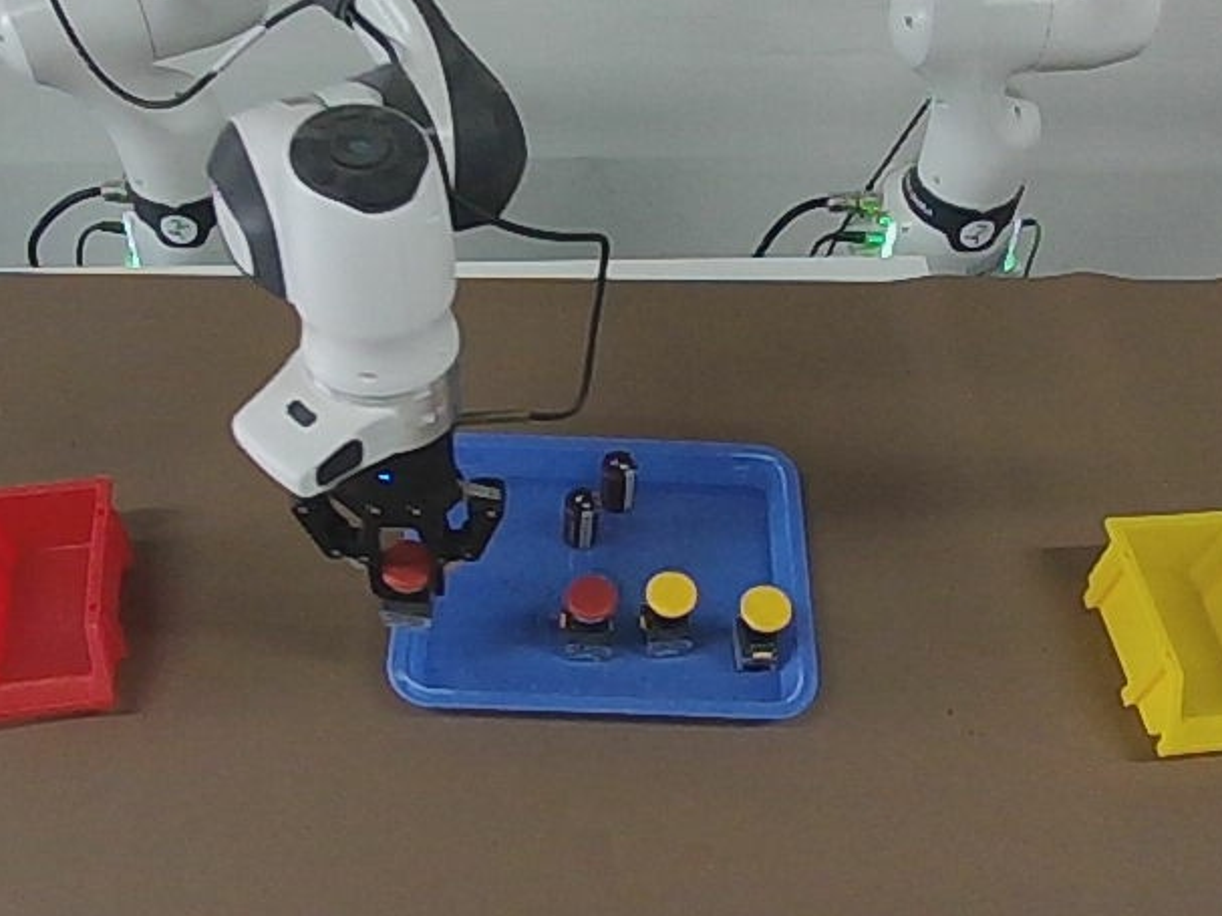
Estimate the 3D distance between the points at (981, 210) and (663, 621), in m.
0.627
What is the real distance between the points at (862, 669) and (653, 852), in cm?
23.1
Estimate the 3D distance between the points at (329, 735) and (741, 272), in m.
0.625
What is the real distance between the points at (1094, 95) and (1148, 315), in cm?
78.7
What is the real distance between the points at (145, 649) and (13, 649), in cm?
10.3
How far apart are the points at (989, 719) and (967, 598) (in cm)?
11.1
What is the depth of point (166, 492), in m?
1.077
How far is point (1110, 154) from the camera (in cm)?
193.5
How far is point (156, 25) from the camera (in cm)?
110.7
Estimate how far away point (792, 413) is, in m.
1.143
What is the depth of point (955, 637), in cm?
101.1
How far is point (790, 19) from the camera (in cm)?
171.7
